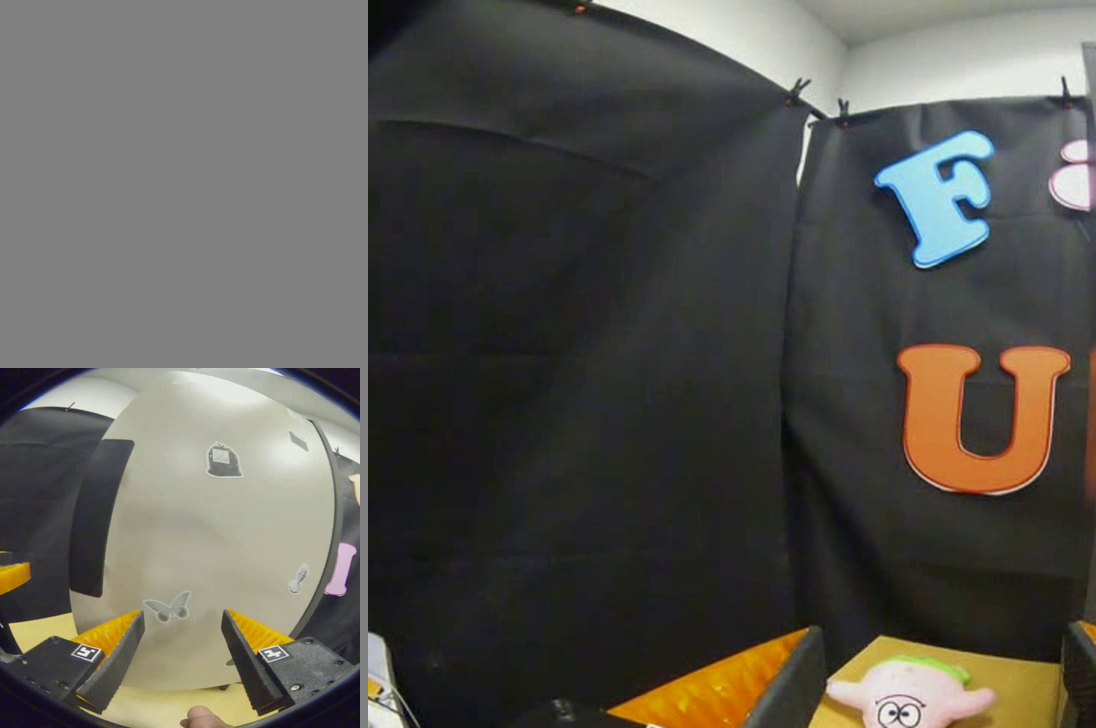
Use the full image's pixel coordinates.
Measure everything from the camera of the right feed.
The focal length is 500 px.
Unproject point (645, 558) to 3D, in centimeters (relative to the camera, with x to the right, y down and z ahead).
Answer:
(-18.4, 37.0, 81.3)

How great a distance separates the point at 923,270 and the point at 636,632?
3.178 ft

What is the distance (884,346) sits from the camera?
3.043 ft

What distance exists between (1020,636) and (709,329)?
34.73 inches

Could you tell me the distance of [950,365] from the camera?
81.6 cm

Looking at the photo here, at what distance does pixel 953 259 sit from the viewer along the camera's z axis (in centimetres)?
88.2

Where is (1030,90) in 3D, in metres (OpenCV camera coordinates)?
(0.627, -0.835, 0.895)

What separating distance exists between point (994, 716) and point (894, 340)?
2.598 ft

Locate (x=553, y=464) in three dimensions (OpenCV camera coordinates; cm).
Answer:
(-31.0, 16.3, 75.7)

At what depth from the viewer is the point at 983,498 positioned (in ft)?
2.388

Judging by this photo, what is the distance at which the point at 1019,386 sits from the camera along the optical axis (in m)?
0.720

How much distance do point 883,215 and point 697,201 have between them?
41.1cm

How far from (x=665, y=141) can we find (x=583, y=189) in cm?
21.0

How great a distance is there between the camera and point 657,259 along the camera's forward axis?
2.918 feet

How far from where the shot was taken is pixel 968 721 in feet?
1.515

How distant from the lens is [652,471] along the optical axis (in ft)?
2.779

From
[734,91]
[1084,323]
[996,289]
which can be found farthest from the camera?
[734,91]

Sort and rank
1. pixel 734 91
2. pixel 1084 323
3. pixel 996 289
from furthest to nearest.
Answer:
pixel 734 91 → pixel 996 289 → pixel 1084 323

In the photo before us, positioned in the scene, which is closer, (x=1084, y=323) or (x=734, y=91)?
(x=1084, y=323)

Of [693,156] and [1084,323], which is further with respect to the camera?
[693,156]

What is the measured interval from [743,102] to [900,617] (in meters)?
1.307

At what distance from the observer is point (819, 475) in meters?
0.963

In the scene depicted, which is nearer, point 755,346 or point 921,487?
point 921,487
